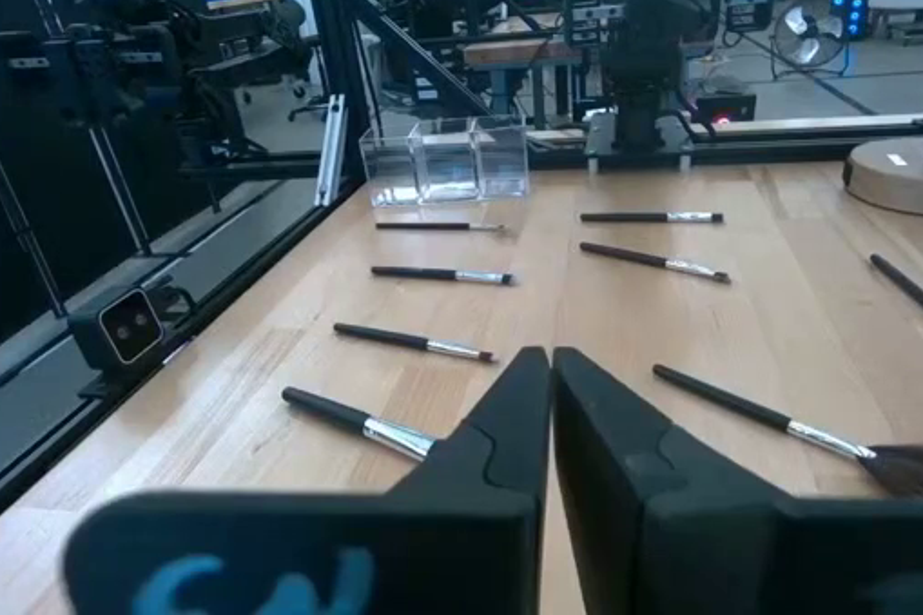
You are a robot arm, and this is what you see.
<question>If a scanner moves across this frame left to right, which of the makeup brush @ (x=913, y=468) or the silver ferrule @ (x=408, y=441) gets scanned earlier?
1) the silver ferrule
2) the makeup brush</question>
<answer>1)</answer>
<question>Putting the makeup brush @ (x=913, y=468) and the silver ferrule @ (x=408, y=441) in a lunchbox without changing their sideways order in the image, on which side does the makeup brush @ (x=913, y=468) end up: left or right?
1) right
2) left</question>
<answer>1)</answer>
